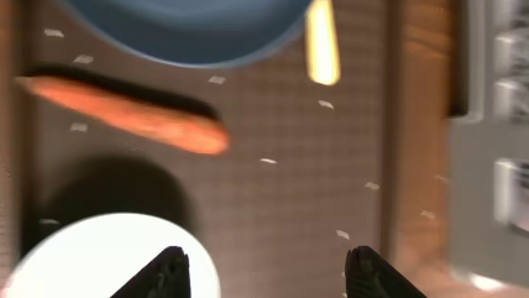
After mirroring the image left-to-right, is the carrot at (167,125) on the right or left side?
right
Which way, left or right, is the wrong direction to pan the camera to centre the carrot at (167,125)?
right
